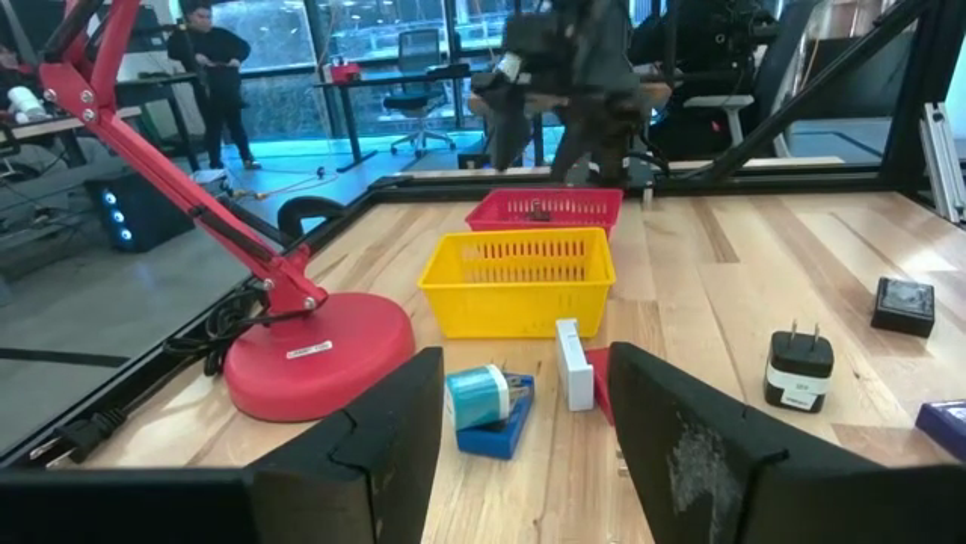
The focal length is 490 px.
How far must the end effector travel sideways and vertically to aim directly at the blue block at pixel (491, 438) (mm)? No need to be exact. Just the number. Use signs: + is right and down. Answer: (-8, 134)
How far am I from the yellow tray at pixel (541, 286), measured at the fingertips (mm)? No need to be exact. Just the number. Answer: 252
left or right to line up w/ the black plug-like cube at pixel (903, 315)? Answer: right
how much further forward from the fingertips to the blue block at pixel (491, 438)
Answer in mm. No need to be exact. Just the number. Answer: 143
Along the approach direction, how far is the black plug-like cube at pixel (903, 315) past the fingertips (mm)? No need to be exact. Just the number. Answer: 230
